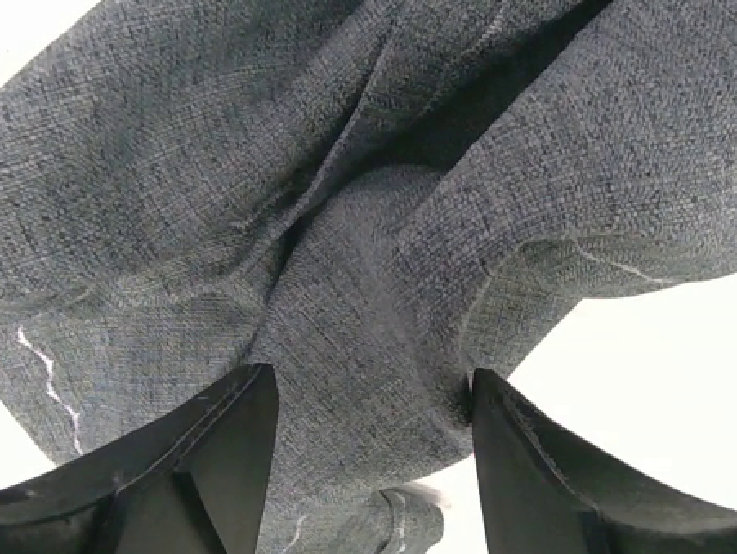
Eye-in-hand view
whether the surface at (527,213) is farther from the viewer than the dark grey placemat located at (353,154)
No

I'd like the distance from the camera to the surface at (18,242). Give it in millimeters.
About 135mm

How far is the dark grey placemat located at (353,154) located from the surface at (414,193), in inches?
About 0.7in

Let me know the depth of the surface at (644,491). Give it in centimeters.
About 7.7cm

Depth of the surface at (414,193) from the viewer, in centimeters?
About 14.3cm

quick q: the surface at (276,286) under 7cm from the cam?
No

